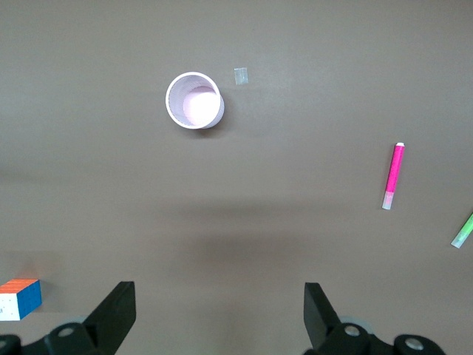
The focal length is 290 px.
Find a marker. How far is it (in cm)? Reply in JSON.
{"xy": [397, 153], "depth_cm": 53.8}
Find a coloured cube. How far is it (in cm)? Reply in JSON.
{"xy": [20, 295], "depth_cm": 58.6}
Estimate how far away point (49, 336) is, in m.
0.101
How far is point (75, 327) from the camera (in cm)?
10.7
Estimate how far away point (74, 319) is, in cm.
64.4
